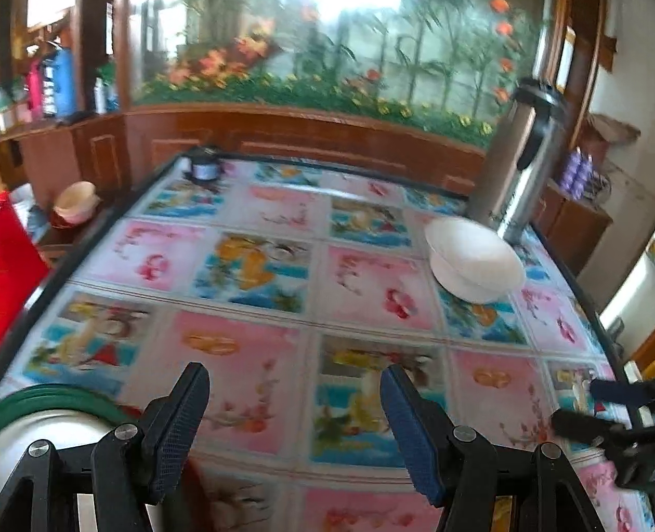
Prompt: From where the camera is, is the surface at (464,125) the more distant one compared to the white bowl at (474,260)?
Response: Yes

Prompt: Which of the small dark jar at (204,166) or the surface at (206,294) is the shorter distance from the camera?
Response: I'd say the surface at (206,294).

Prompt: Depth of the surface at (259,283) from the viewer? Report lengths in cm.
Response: Somewhere near 34.6 cm.

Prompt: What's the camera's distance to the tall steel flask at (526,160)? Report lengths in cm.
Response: Roughly 40.2 cm from the viewpoint.

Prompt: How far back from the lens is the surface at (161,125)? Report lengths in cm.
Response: It's 112.8 cm away.

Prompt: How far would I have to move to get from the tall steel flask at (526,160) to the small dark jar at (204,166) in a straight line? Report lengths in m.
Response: Somewhere around 0.516 m.

